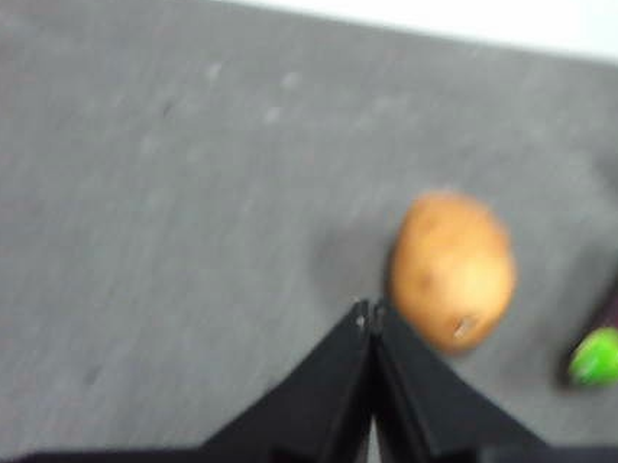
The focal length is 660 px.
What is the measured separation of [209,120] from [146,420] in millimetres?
264

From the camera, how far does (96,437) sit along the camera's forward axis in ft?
0.861

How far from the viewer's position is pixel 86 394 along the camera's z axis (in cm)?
27.7

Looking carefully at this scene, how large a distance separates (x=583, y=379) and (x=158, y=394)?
19.6cm

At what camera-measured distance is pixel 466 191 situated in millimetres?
466

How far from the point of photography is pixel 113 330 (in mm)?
306

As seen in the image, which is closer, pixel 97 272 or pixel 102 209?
pixel 97 272

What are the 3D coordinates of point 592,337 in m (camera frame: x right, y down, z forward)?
(0.139, 0.053, 0.317)

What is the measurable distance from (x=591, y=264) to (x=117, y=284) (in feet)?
0.945

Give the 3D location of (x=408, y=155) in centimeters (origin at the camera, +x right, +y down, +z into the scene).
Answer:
(7.6, -5.8, 49.5)

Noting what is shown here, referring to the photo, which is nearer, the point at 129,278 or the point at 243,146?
the point at 129,278

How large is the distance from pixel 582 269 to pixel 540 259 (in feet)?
0.093

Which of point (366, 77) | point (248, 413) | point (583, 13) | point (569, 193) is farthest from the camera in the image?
point (583, 13)

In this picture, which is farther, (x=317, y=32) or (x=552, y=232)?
(x=317, y=32)

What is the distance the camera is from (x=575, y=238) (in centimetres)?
43.8

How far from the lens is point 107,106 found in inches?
18.71

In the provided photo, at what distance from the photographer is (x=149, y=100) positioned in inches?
19.48

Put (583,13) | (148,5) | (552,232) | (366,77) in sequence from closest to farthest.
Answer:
(552,232) → (366,77) → (148,5) → (583,13)

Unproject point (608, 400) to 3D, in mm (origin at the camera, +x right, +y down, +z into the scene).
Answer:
(148, 84, 321)

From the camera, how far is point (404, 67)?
65.4cm

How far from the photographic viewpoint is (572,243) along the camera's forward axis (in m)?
0.433

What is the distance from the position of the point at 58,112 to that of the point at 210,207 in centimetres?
14.3

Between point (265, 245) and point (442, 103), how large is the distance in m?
0.292
